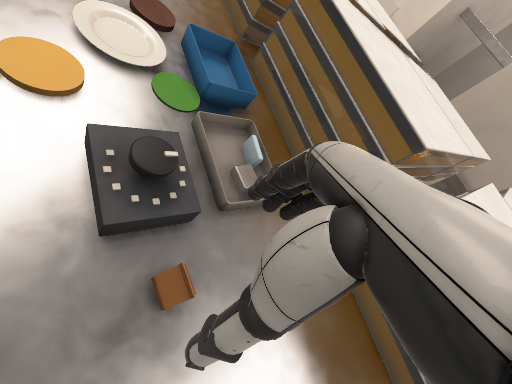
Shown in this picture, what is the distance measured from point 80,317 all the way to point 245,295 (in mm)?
275

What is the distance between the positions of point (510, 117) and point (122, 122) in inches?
86.91

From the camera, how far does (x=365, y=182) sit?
0.10 meters

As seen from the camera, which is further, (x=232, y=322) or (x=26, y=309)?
(x=26, y=309)

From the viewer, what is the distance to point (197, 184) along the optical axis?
1.548 feet

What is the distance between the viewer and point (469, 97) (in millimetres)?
1670

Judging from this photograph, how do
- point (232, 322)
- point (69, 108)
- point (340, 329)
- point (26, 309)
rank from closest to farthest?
point (232, 322), point (26, 309), point (69, 108), point (340, 329)

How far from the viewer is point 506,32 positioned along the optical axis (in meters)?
2.49

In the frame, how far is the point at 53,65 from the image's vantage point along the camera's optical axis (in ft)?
1.29

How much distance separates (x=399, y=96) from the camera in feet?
1.72

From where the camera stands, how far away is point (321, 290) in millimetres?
101

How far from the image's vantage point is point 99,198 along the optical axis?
0.31 m

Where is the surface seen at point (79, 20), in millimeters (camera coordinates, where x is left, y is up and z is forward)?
(344, 334, 463)

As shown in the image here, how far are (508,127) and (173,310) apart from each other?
7.232ft

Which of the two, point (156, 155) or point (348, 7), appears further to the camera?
point (348, 7)

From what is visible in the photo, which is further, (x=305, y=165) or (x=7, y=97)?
(x=7, y=97)

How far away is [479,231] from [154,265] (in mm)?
379

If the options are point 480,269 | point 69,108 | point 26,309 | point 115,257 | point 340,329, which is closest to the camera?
point 480,269

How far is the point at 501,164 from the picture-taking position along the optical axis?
157.6 cm

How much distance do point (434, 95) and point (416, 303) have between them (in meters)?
1.27

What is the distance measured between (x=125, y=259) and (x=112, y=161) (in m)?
0.14

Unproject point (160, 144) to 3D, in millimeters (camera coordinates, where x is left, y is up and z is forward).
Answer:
(140, 70, 350)

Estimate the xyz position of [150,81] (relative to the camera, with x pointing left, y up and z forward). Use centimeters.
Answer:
(23.0, 24.1, 51.8)
